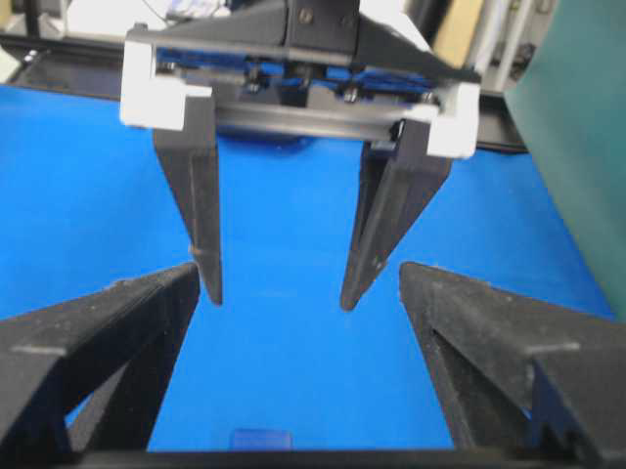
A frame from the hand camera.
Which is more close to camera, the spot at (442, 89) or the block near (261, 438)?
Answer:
spot at (442, 89)
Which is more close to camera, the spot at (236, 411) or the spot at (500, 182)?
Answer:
spot at (236, 411)
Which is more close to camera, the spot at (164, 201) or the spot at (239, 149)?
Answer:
spot at (164, 201)
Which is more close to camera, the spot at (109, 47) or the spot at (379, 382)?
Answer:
spot at (379, 382)
